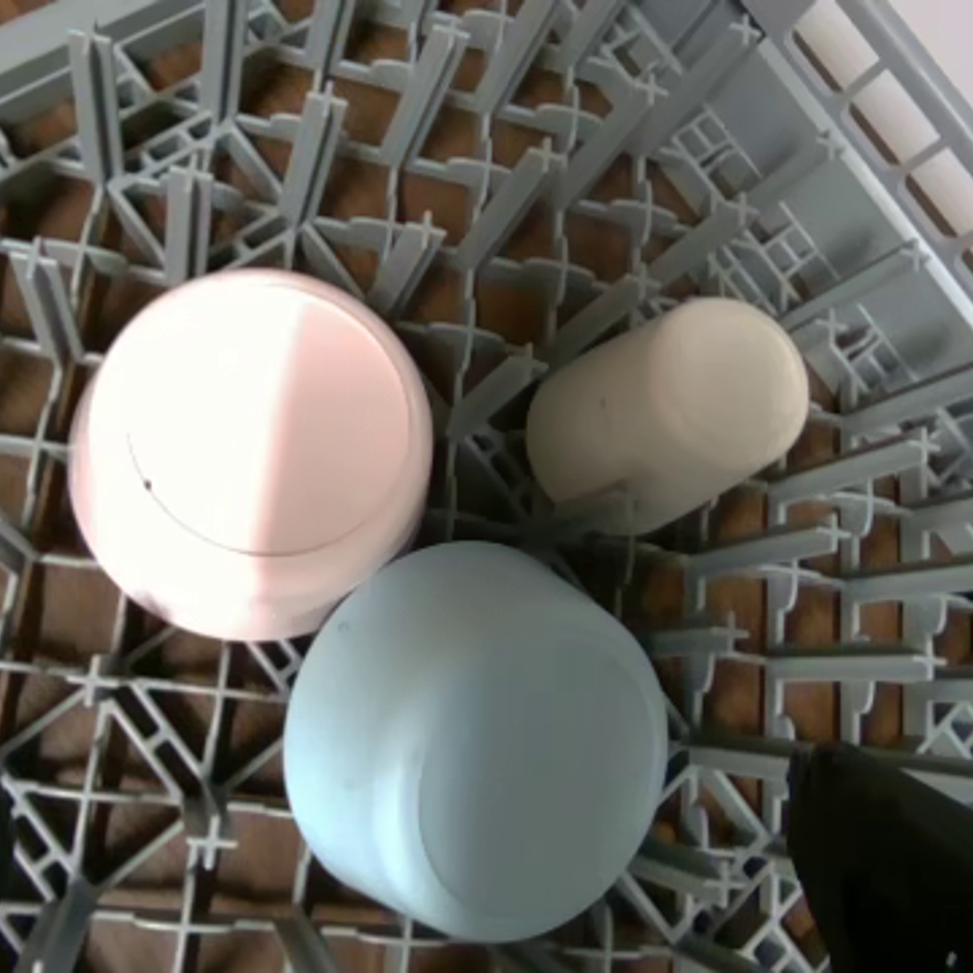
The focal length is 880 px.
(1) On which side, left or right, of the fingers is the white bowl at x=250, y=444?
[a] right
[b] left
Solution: [b]
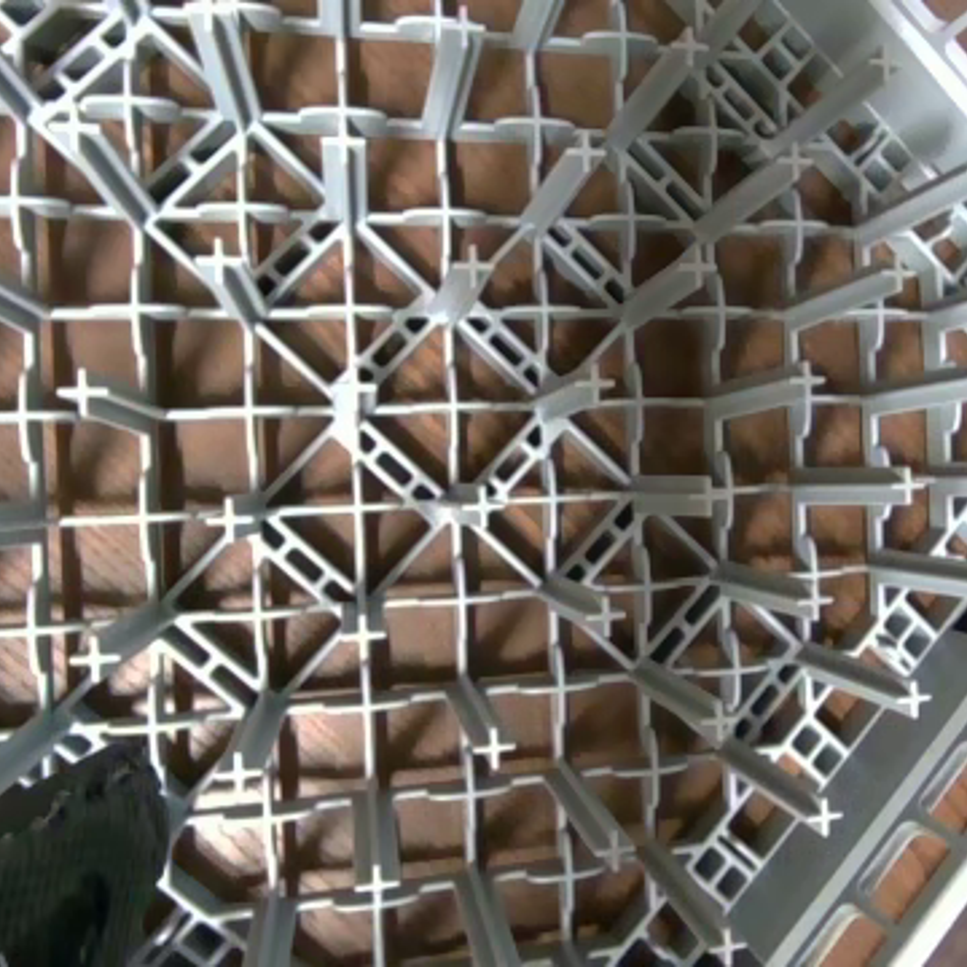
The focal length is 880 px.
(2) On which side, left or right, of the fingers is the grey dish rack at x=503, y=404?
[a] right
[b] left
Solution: [b]
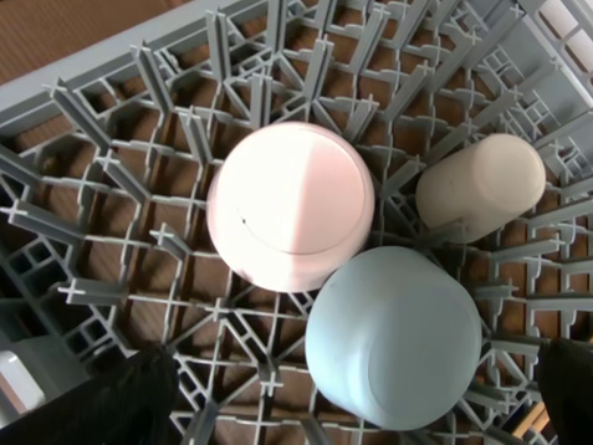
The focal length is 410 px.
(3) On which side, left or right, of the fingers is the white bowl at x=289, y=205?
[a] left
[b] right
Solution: [a]
